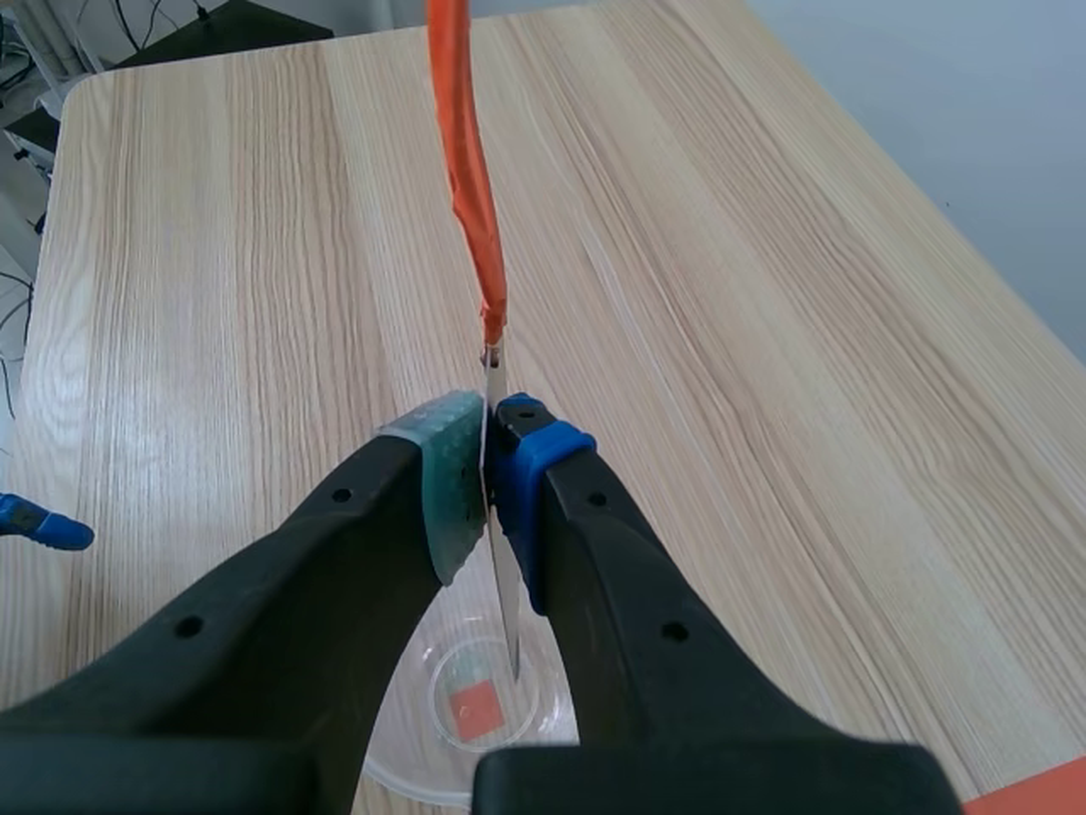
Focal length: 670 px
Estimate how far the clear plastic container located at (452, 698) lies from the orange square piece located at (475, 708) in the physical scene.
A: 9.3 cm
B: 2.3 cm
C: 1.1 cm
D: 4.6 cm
C
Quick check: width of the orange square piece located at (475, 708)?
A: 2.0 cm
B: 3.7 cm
A
